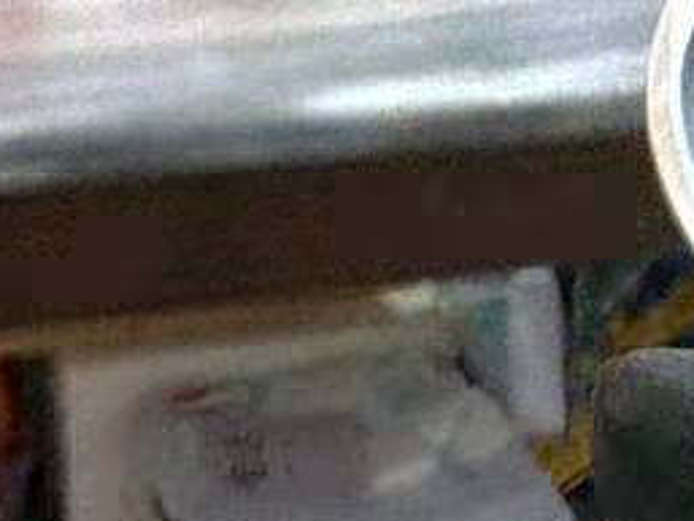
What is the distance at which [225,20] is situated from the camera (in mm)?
431

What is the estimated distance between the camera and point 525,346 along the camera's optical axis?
995 millimetres

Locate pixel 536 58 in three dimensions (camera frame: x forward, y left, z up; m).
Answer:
(0.428, -0.069, 0.075)

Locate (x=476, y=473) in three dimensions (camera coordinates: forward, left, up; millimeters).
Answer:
(908, -103, -173)

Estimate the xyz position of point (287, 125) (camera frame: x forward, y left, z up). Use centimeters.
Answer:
(36.6, 2.0, 4.5)

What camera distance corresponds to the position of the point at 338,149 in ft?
1.218

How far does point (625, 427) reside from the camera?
0.102 m

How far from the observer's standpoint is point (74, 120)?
13.64 inches

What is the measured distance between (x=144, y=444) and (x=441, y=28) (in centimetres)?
55.5

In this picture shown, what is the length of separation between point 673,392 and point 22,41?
34.7 centimetres

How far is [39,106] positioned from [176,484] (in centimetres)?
53.6

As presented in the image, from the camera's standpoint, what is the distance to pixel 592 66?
0.428 meters

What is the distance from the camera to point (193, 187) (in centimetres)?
35.4

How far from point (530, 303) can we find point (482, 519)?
20.8 centimetres

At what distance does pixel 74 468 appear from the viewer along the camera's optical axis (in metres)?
0.933

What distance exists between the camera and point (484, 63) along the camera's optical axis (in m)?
0.421

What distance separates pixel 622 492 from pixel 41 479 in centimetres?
97.9
